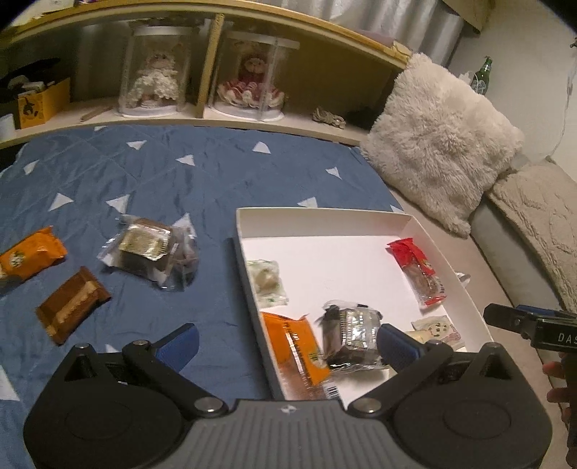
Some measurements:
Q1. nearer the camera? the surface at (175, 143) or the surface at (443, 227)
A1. surface at (175, 143)

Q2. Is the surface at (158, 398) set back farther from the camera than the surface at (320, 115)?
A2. No.

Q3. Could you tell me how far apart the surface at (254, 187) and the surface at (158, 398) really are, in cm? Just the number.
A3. 40.4

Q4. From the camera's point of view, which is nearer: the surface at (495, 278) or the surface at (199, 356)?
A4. surface at (199, 356)

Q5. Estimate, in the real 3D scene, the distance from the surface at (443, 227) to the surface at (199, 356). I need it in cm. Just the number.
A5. 62.4

